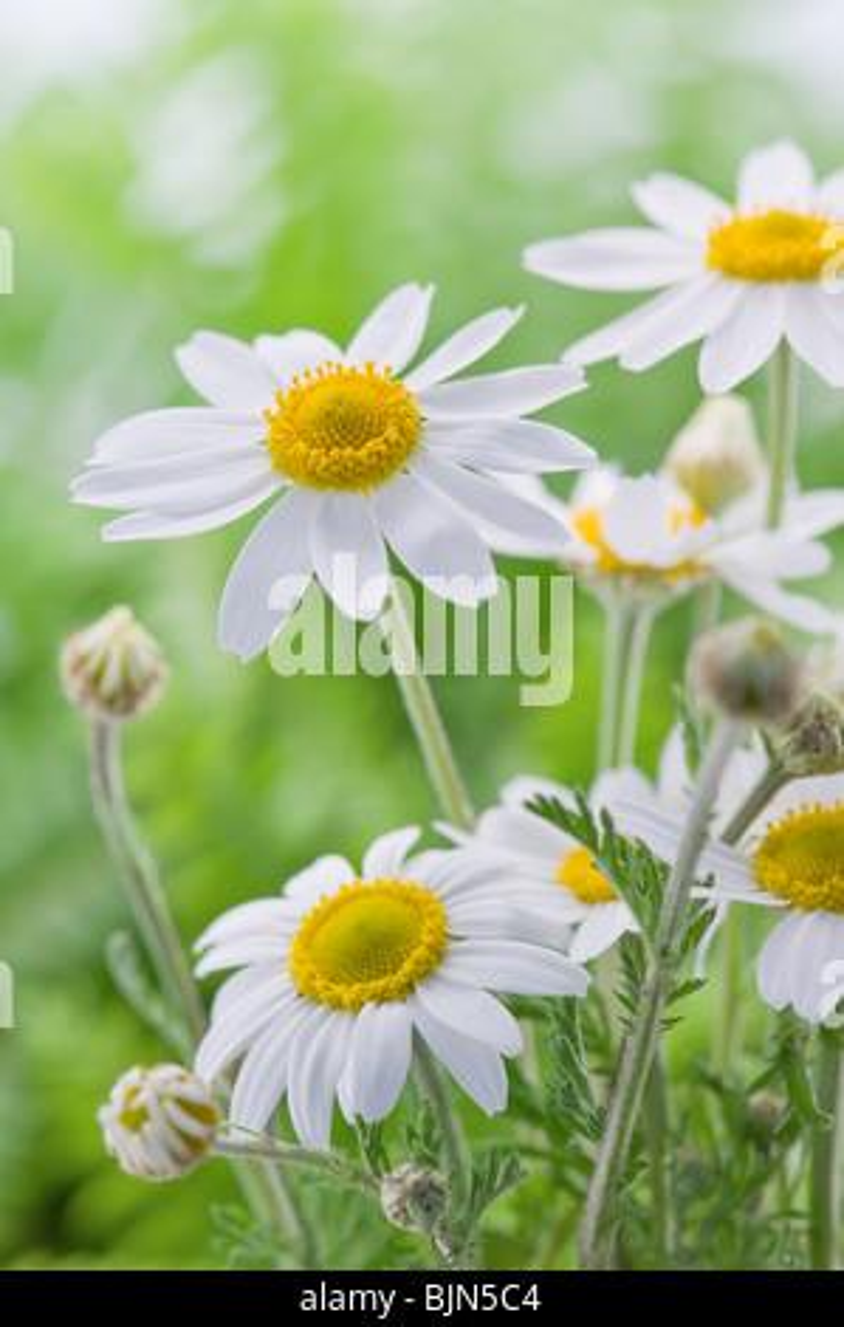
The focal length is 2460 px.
(1) what is distance of the flower stem at <647, 1012> to the camera
I need it in inches.
Solution: 6.9 inches
(2) Which is nearer to the camera, would you say: the daisy petal at <266, 574> or the spot at <639, 247>?
Solution: The daisy petal at <266, 574>
(3) Please tell me the depth of the white daisy flower at <340, 461> as seen from the camera. I need it in inches.
Solution: 7.3 inches
(4) Estimate the camera's range to the pollen covered disc floret at <342, 427>. I need it in inches.
Solution: 7.4 inches
